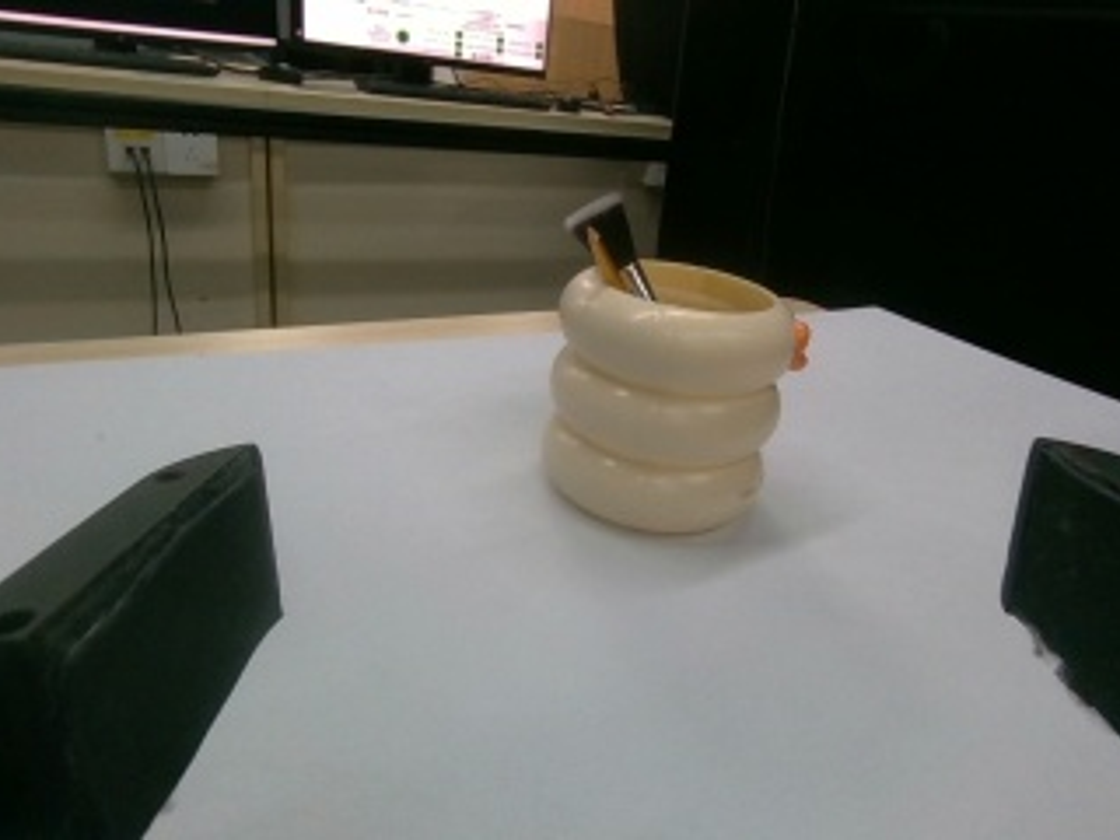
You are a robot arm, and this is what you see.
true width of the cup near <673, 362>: 10 cm
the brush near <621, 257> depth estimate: 33 cm
